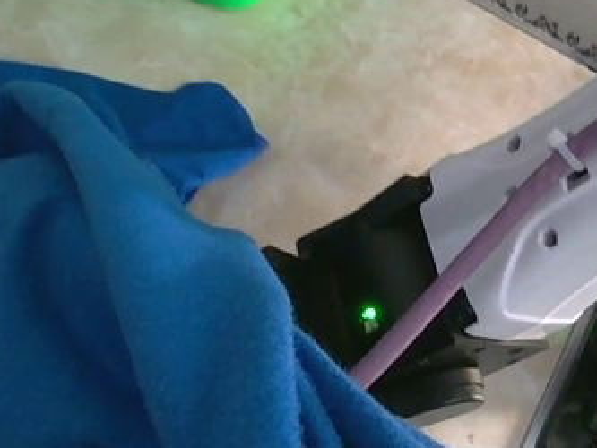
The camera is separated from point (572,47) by 66 centimetres.
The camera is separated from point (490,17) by 64 centimetres.
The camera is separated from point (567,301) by 22 centimetres.
